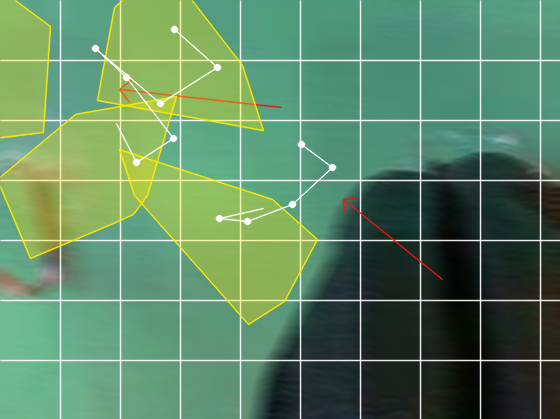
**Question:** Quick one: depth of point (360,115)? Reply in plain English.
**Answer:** Looking through the camera, point (360,115) is about 0.109 m away.

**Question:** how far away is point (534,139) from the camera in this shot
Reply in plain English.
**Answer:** Point (534,139) lies at roughly 0.096 m from the camera.

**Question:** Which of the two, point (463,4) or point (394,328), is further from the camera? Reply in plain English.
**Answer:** Out of point (463,4) and point (394,328), the one further from the camera is point (463,4).

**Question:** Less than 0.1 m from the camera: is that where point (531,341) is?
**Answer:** Yes.

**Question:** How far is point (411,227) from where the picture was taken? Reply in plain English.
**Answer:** The distance from the camera to point (411,227) is 0.082 m.

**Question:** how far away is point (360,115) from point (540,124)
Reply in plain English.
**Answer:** Going straight from point (540,124) to point (360,115) covers 0.026 m.

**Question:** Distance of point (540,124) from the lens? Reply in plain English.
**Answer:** Point (540,124) has a depth from the camera of 0.095 m.

